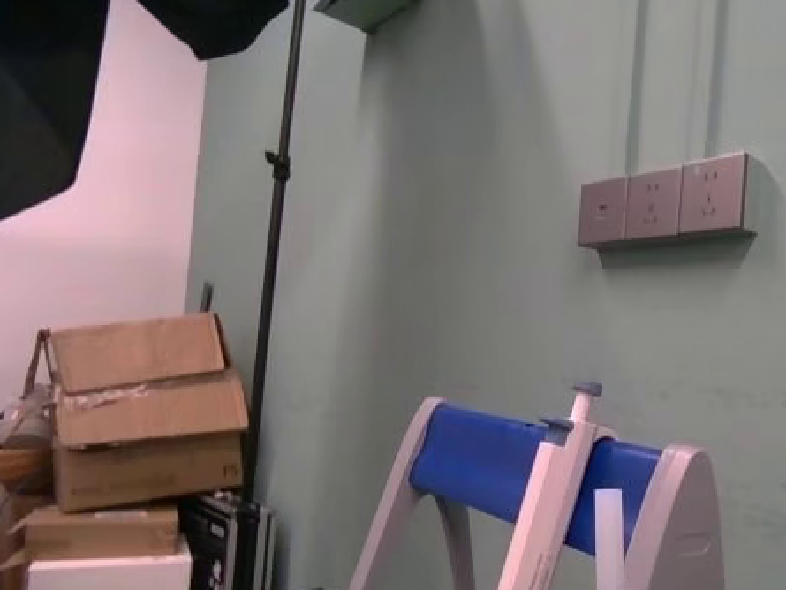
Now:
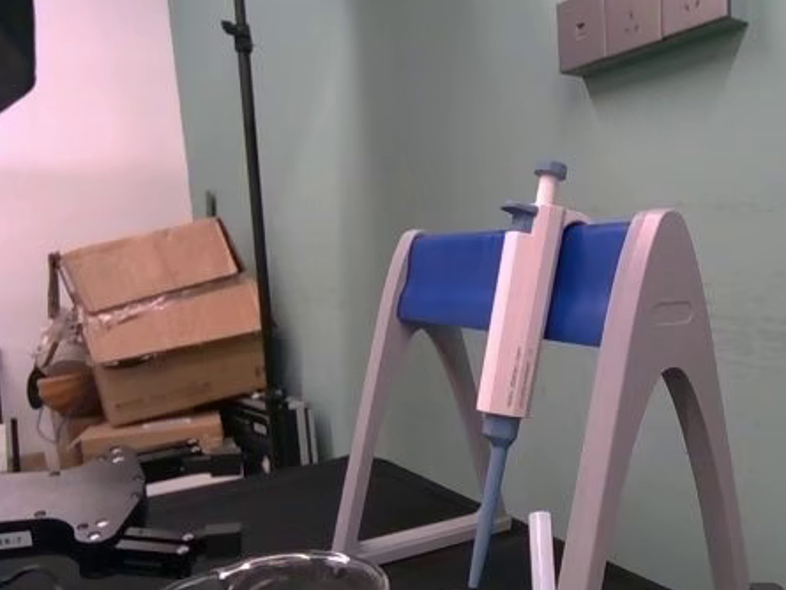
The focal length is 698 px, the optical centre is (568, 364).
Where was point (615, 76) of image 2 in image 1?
[629, 256]
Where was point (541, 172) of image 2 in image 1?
[579, 388]
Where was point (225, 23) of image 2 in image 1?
[268, 153]
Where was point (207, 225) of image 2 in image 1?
[203, 319]
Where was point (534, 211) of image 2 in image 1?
[569, 426]
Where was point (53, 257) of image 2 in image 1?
[43, 333]
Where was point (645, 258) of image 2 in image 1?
[674, 494]
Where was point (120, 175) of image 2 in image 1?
[123, 256]
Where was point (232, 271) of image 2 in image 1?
[219, 366]
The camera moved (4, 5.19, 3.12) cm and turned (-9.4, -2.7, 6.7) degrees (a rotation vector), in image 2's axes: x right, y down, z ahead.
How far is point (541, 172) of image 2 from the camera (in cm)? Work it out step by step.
Match in image 1: (579, 388)
Lens distortion: small
Corrected for the turn = (579, 388) rotated by (9.4, 2.7, -6.7) degrees = (608, 270)
Shift in y = 270 - 172 = 98 px
Pixels from centre = 270 - 364 = -94 px
Depth = (focal length * move down - pixels from centre * move ahead) / shift = (698 * 5.19 - (-94) * 3.12) / 98 = (3622.62 - (-293.28)) / 98 = 3915.9 / 98 = 40.0 cm
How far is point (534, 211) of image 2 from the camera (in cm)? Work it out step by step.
Match in image 1: (569, 426)
Lens distortion: small
Corrected for the turn = (569, 426) rotated by (9.4, 2.7, -6.7) degrees = (602, 309)
Shift in y = 309 - 211 = 98 px
Pixels from centre = 309 - 364 = -55 px
Depth = (focal length * move down - pixels from centre * move ahead) / shift = (698 * 5.19 - (-55) * 3.12) / 98 = (3622.62 - (-171.6)) / 98 = 3794.22 / 98 = 38.7 cm
